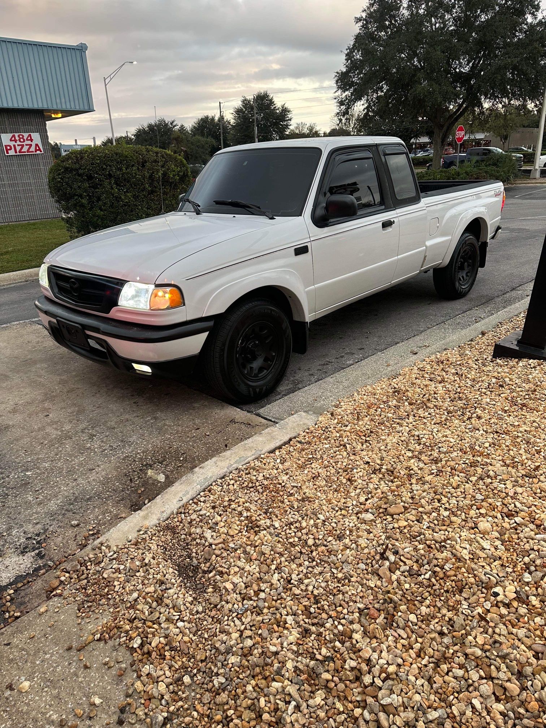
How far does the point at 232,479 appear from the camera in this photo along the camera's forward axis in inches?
124

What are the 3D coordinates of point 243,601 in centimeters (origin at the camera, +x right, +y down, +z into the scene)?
(-13, 105, 232)

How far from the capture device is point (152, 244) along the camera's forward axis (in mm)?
3857

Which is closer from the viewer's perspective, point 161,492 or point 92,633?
point 92,633

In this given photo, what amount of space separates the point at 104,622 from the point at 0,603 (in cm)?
57

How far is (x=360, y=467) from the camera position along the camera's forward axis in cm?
315

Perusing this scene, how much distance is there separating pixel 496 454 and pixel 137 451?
7.66ft

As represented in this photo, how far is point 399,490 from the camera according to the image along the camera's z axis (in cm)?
287

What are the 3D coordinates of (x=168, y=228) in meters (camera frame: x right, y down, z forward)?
(-0.87, -1.12, 4.32)

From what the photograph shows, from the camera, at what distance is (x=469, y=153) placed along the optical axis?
37688 mm

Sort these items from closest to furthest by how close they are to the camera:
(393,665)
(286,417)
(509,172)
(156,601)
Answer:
(393,665) < (156,601) < (286,417) < (509,172)

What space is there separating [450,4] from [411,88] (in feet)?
13.0

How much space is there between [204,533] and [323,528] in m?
0.62

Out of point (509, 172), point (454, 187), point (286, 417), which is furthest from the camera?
point (509, 172)

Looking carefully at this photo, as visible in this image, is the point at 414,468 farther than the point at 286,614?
Yes

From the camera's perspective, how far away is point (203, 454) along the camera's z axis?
3.56 meters

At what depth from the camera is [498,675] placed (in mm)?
1870

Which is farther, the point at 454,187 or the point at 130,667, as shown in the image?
the point at 454,187

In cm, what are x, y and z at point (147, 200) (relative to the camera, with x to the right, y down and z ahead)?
(-280, -365, 1167)

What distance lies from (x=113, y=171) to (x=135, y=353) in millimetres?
8583

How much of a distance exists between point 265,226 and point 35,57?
1762 cm

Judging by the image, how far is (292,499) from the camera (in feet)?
9.62

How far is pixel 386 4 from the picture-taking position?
25953mm
